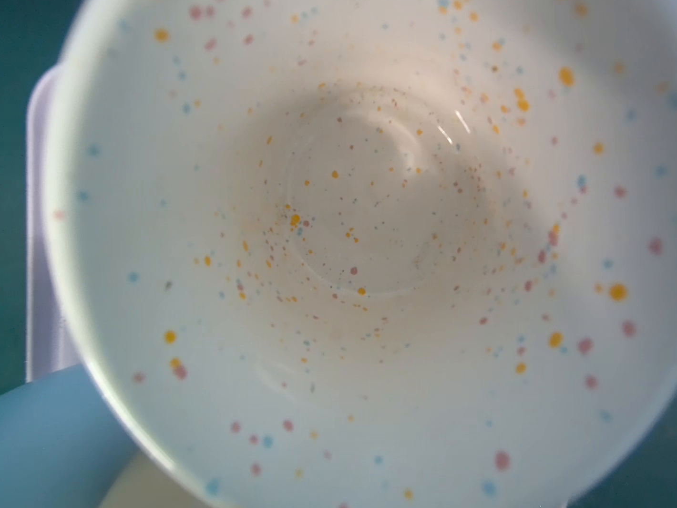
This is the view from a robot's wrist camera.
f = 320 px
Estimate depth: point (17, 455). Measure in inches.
5.3 in

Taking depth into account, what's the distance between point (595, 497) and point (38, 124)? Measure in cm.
35.4 cm

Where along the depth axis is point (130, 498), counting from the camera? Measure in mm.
120 mm

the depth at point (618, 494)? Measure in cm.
17.9 cm

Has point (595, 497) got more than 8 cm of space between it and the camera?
Yes

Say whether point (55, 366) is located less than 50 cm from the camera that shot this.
Yes

